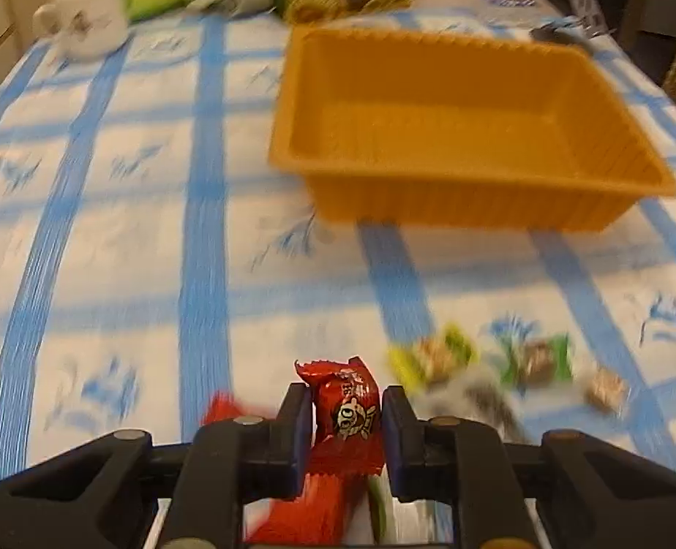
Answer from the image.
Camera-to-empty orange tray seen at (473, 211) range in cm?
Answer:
approximately 35.5 centimetres
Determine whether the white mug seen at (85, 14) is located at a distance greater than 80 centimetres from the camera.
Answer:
no
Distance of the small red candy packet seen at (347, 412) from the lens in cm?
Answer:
approximately 13.7 centimetres
